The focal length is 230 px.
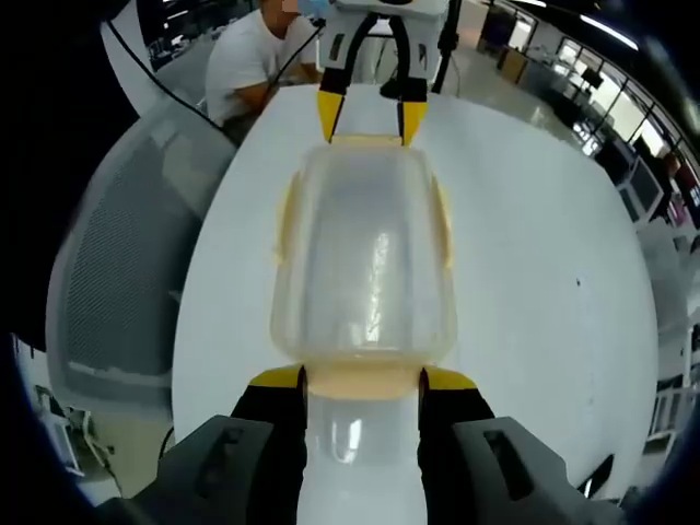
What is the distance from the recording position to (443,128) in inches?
14.57

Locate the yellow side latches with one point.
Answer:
(442,224)

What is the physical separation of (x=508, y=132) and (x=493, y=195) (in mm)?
268

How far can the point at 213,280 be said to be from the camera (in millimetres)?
239

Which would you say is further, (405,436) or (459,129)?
(459,129)

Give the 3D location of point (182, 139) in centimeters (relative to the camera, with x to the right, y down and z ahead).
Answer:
(-26.9, -19.3, 23.5)

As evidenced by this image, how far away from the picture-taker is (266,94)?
528 mm

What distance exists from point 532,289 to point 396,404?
22.8cm

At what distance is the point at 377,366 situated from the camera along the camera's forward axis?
0.112 m

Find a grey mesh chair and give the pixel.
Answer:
(120, 273)

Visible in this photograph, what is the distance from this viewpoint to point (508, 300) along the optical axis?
0.242m

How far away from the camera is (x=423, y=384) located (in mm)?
91

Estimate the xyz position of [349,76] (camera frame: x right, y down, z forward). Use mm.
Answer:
(-8, -152, 139)

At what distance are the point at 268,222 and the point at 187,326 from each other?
0.166 metres

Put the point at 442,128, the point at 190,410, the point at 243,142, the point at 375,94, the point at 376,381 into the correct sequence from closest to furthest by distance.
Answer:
the point at 376,381 → the point at 190,410 → the point at 243,142 → the point at 442,128 → the point at 375,94

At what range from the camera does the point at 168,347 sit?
22.0 centimetres

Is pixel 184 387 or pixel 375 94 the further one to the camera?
pixel 375 94

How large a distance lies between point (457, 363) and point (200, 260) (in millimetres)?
328

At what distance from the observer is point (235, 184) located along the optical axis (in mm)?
298

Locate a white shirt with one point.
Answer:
[246,66]
